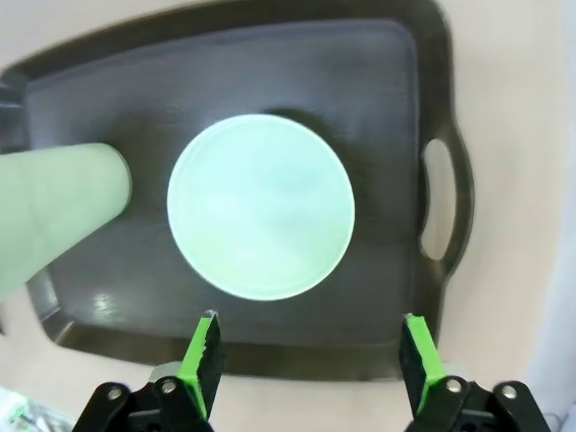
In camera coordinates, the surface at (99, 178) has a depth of 24.2 cm.
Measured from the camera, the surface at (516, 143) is 23.3 cm away.
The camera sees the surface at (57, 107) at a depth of 27.8 cm.
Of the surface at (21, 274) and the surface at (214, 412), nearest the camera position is the surface at (21, 274).
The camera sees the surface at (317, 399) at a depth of 32.3 cm.
